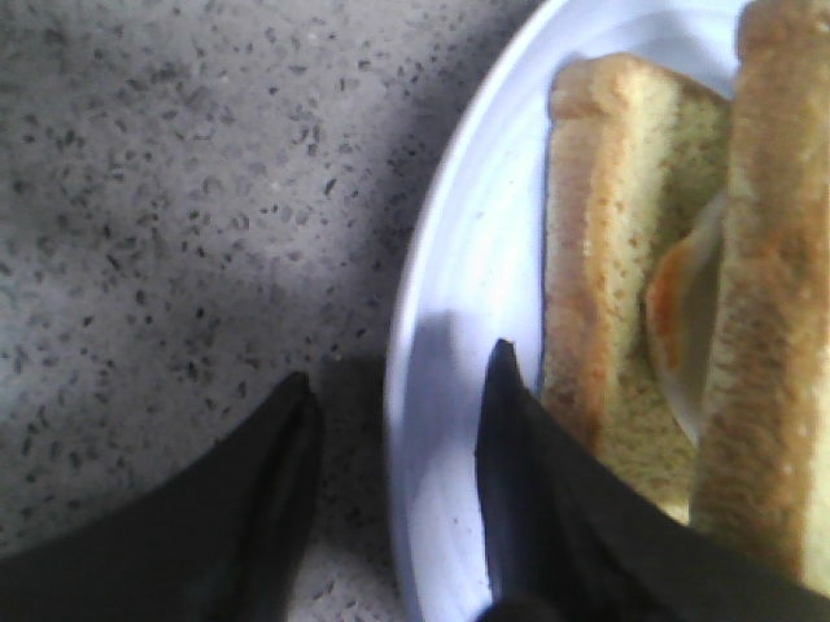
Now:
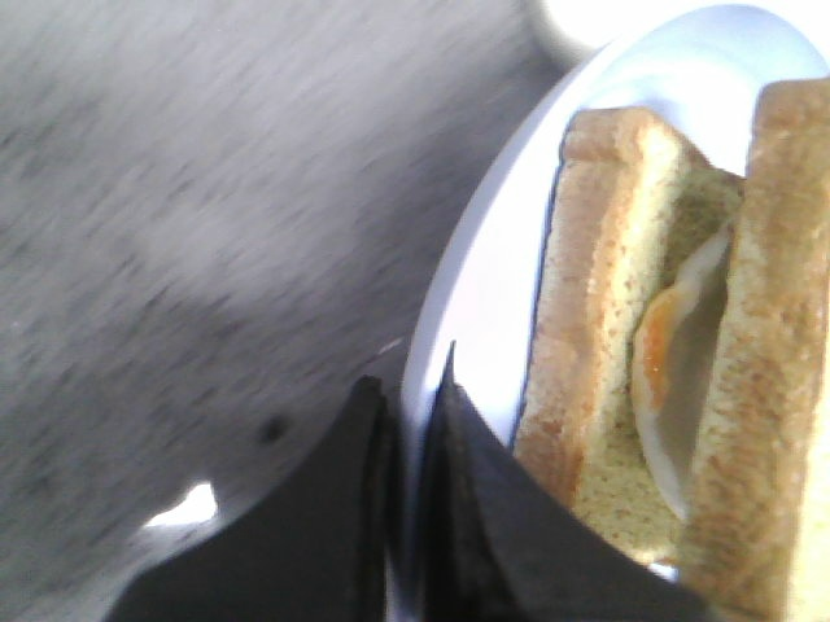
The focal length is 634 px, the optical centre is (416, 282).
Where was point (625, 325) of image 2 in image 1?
moved
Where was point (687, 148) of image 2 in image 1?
moved
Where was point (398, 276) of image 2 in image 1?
hidden
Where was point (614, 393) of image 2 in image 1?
moved
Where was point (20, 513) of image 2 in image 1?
[169, 401]
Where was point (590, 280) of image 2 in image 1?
moved
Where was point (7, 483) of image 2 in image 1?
[160, 364]
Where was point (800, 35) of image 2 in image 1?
out of view
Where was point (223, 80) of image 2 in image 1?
out of view
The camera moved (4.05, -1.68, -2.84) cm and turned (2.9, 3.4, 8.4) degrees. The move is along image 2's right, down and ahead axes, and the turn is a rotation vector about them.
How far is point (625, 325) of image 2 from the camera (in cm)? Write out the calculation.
Match in image 1: it moved, so can't triangulate
Depth by eye ≈ 14.7 cm
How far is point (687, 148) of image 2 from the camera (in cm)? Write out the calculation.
Match in image 1: it moved, so can't triangulate
Depth by eye ≈ 15.4 cm
